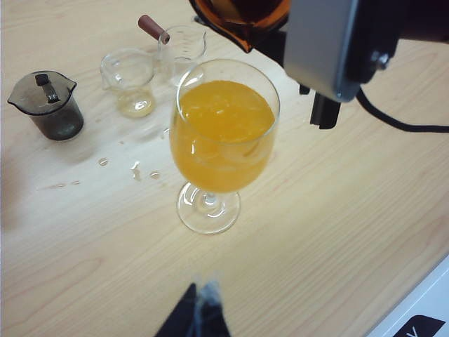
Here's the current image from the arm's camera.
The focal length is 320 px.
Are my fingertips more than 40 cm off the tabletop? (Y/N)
N
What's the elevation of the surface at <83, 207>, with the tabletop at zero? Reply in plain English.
Its height is 0.0 cm.
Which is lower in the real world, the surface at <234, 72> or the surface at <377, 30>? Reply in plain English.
The surface at <234, 72> is lower.
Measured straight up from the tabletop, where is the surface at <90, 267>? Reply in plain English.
Its height is 0.0 cm.
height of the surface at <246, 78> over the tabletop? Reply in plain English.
Its height is 18.7 cm.
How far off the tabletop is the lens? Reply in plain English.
It's 35.5 cm up.
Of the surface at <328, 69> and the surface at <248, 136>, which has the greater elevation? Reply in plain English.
The surface at <328, 69> is higher.
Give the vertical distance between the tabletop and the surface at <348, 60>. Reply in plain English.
It's 28.5 cm up.
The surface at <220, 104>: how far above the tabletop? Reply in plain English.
Its height is 17.5 cm.
